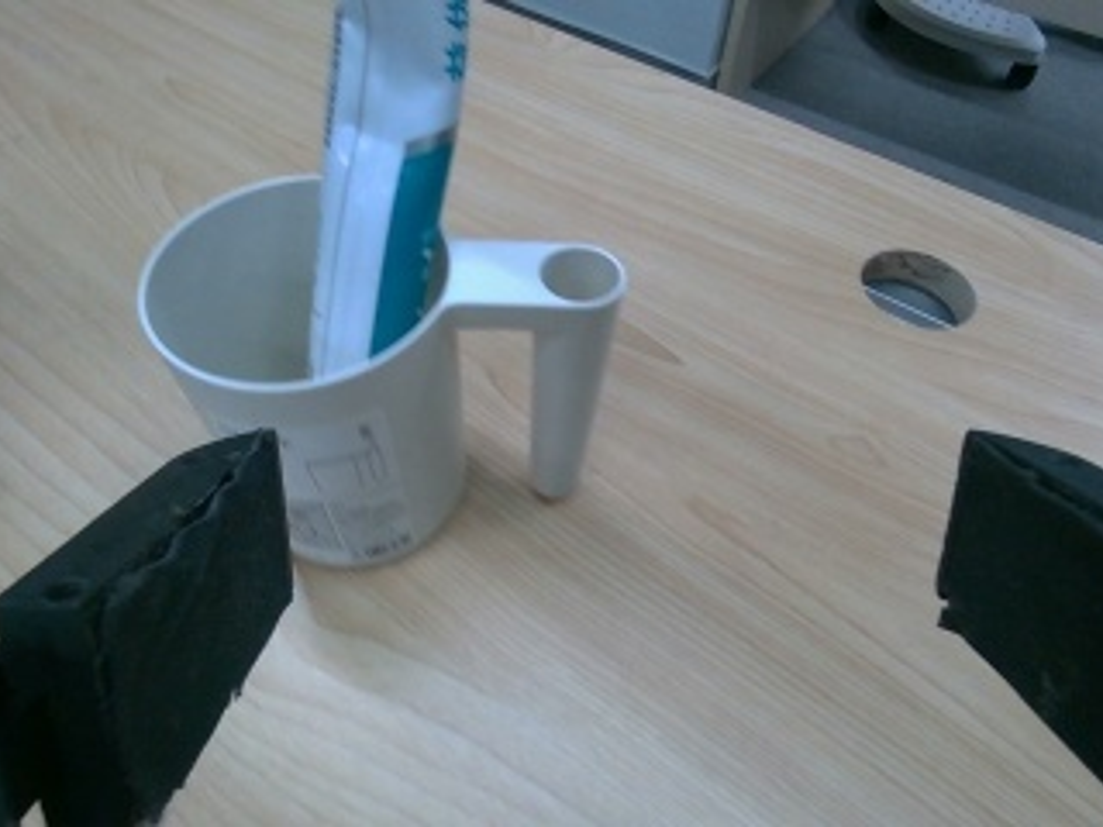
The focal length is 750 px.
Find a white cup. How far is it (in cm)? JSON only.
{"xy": [367, 422], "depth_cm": 17.4}
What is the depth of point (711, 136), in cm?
39.2
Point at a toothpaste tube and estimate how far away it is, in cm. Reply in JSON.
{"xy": [401, 36], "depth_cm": 16.8}
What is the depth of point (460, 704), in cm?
21.5
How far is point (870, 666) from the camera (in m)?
0.226
